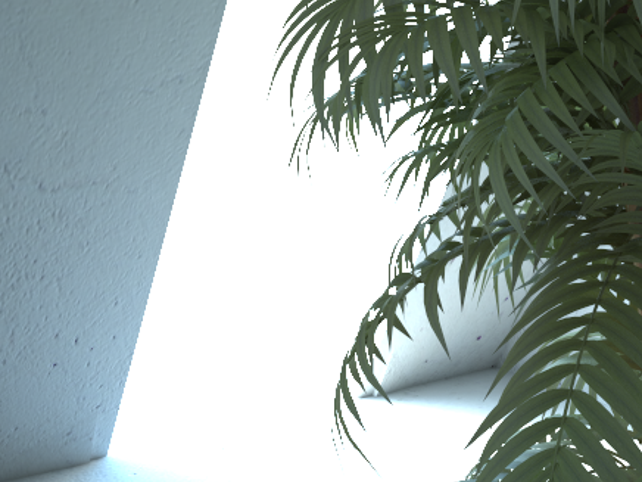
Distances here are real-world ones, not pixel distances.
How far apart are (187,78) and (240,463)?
0.99 metres

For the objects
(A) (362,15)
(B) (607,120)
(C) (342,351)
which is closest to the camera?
(A) (362,15)

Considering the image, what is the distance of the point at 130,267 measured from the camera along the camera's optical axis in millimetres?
2563

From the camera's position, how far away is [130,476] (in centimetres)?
285

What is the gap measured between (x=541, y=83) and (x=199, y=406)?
2309mm

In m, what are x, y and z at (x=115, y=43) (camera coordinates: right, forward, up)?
(-0.34, 2.14, 0.33)

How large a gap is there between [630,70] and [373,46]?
0.23 m

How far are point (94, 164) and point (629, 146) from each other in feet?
4.69

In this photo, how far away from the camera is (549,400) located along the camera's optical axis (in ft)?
3.40

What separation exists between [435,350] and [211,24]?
4.52 feet

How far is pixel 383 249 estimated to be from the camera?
3.11 metres

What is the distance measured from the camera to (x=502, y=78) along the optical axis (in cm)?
113

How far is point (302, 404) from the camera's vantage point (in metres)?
3.28

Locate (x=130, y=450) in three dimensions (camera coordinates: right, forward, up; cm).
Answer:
(-43, 302, -47)

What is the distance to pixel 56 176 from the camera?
7.53ft

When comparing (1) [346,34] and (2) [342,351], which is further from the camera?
(2) [342,351]

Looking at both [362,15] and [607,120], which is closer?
[362,15]

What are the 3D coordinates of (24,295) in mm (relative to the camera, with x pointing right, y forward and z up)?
(-560, 2481, -101)

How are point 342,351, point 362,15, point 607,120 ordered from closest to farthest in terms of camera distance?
point 362,15
point 607,120
point 342,351

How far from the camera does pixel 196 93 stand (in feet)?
7.56

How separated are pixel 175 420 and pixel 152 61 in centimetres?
121

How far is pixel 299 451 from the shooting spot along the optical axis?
2953mm
